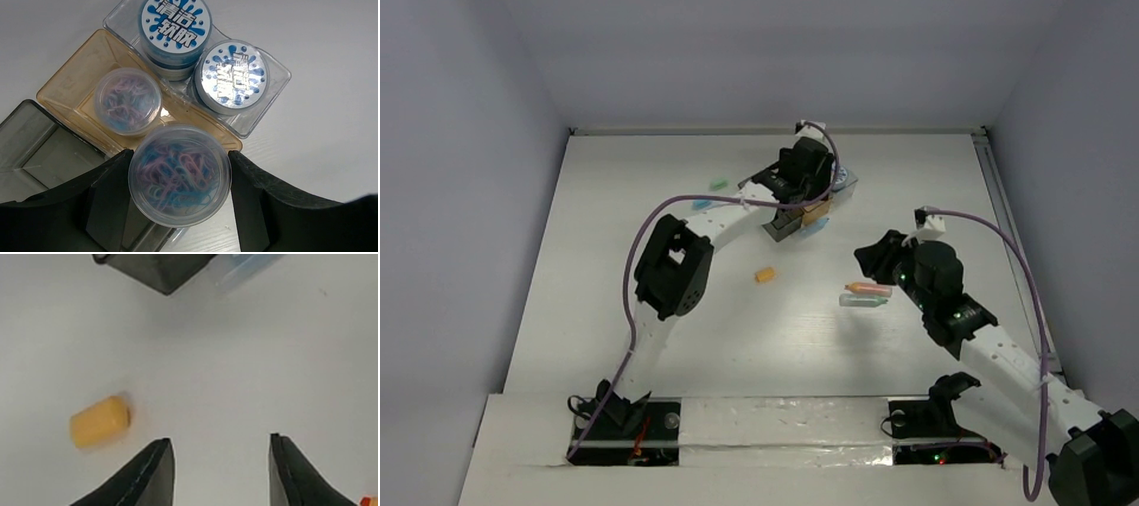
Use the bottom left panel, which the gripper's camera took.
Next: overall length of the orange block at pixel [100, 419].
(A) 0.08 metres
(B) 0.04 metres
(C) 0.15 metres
B
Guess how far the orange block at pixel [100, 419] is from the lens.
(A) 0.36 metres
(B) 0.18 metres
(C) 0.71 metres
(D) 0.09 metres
A
